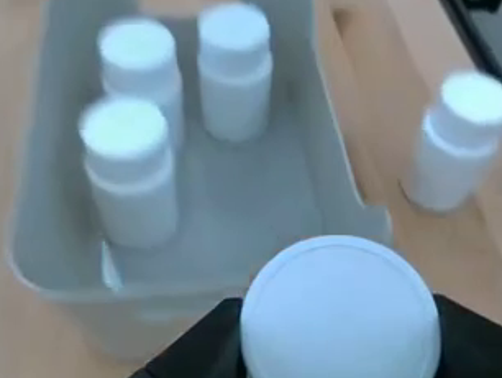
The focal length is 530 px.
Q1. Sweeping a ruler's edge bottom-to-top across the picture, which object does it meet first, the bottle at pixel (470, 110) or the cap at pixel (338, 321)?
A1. The cap

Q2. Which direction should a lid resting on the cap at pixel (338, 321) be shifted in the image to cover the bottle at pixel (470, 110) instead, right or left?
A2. Right

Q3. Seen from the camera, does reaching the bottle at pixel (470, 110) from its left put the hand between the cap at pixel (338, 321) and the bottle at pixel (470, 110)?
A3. Yes

